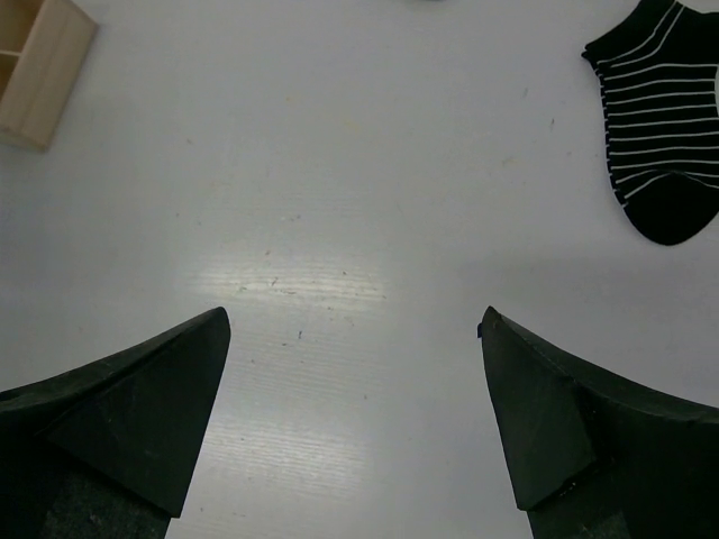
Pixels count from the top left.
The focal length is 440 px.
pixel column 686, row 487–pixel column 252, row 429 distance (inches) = 13.8
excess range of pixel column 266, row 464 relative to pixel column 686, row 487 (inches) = 11.7
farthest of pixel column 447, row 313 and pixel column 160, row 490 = pixel column 447, row 313
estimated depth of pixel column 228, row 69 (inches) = 17.4
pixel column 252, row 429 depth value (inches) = 14.2
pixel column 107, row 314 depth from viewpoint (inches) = 16.2
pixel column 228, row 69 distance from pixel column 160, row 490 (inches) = 17.0
